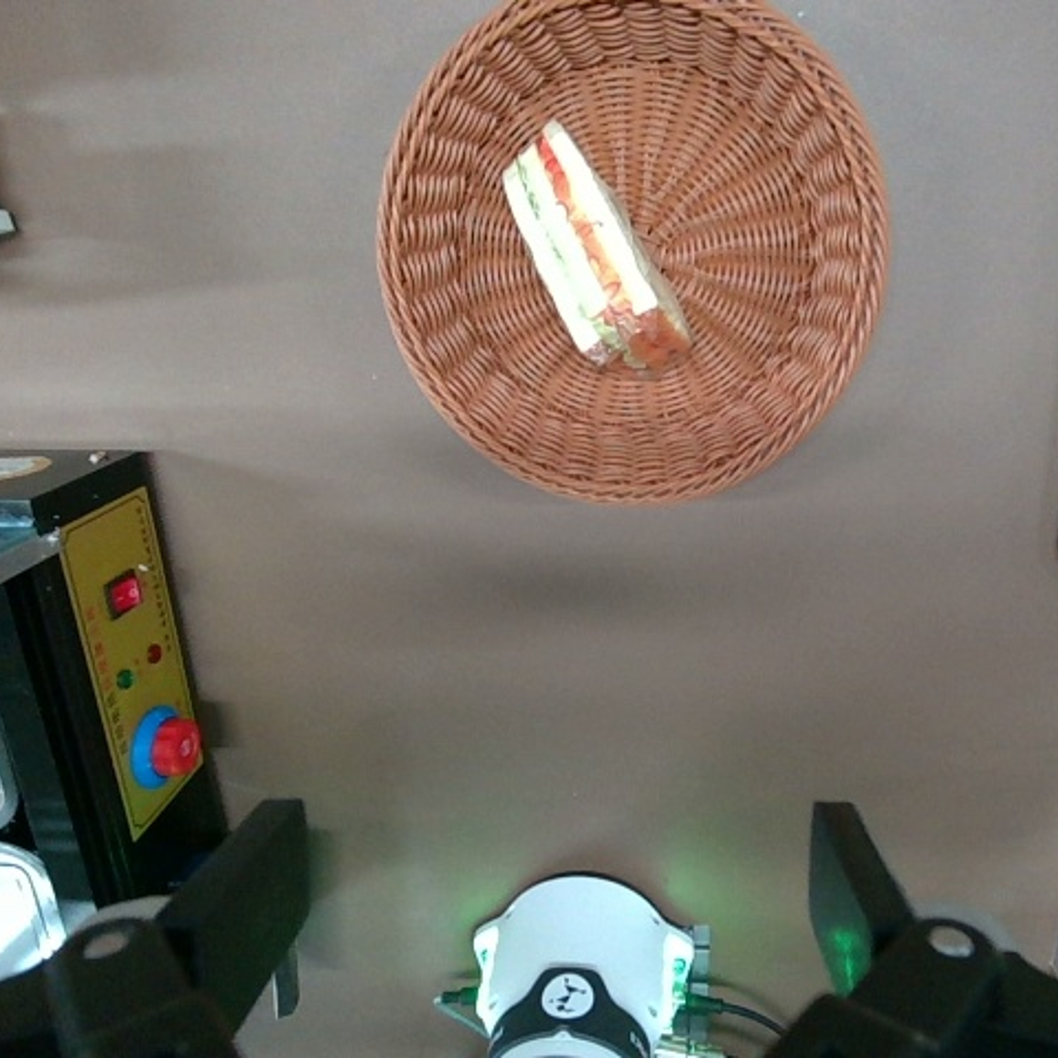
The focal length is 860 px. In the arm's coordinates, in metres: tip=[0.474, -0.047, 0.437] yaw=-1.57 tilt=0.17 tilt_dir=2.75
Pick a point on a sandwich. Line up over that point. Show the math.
Sandwich: pixel (620, 314)
Spot straight below the gripper: (649, 415)
Error right in the image ≈ -0.010 m
Error up in the image ≈ 0.073 m
Image right, in the arm's axes = (cos(yaw), sin(yaw)) = (cos(-1.57), sin(-1.57)) = (0.001, -1.000)
Image up, in the arm's axes = (-sin(yaw), cos(yaw)) = (1.000, 0.001)
Move = error right · image right + error up · image up = -0.010 · (0.001, -1.000) + 0.073 · (1.000, 0.001) = (0.073, 0.010) m
New position = tip + move = (0.474, -0.047) + (0.073, 0.010) = (0.547, -0.037) m
Length of the move = √(0.073² + 0.010²) = 0.074 m
Lined up already (within 0.02 m)? 0.074 ≥ 0.02, so no
